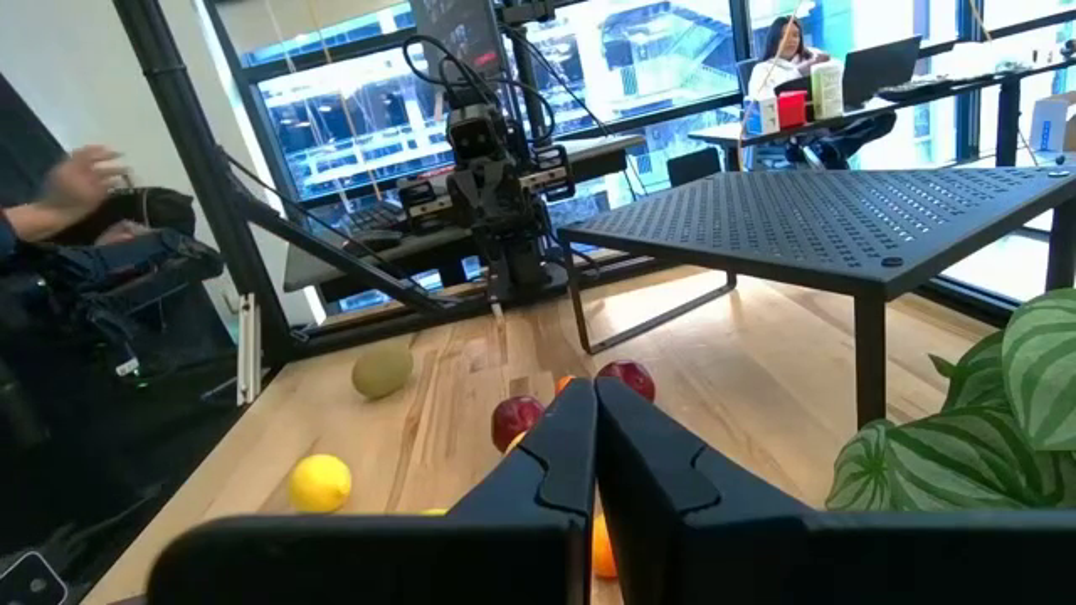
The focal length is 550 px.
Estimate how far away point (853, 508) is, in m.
0.24
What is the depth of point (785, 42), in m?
2.67
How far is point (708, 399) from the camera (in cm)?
43.8
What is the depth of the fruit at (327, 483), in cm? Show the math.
Physical span ≈ 4.3 cm
Opposite edges: (290, 483), (350, 483)
Apparent span = 350 − 290 = 60 px
Depth = focal length × physical span / apparent span = 550 × 4.3 / 60 = 39.4 cm
